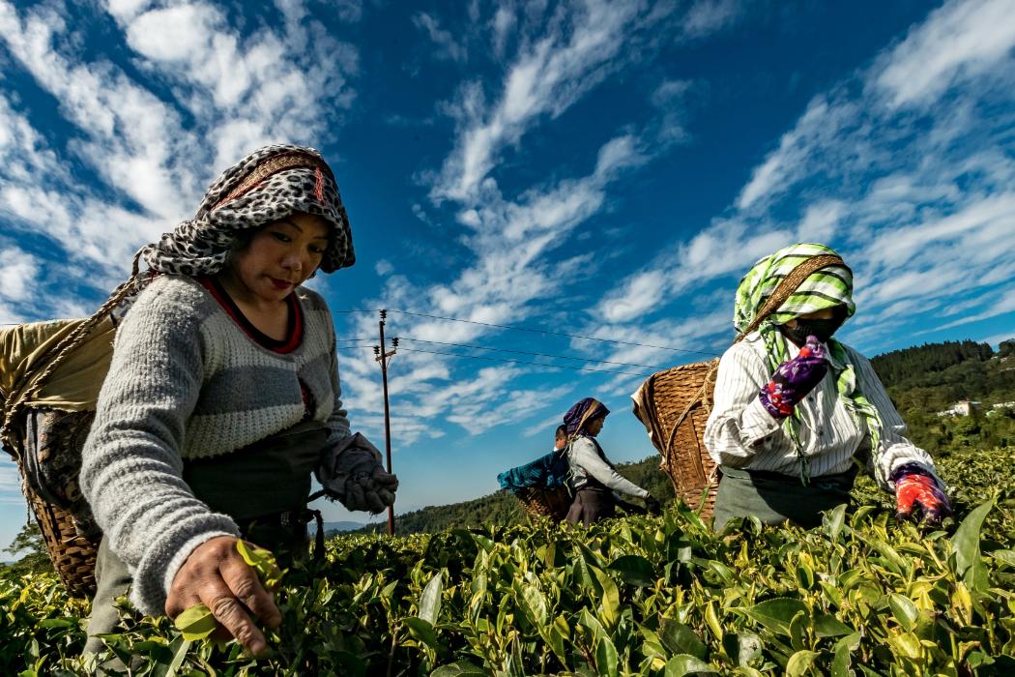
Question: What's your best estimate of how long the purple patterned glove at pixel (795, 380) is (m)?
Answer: 0.24 metres

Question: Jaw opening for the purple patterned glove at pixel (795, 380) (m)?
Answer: 0.12 metres

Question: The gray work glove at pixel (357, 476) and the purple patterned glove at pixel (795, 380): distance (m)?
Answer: 1.24 metres

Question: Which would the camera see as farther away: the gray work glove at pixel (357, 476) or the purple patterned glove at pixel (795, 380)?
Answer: The purple patterned glove

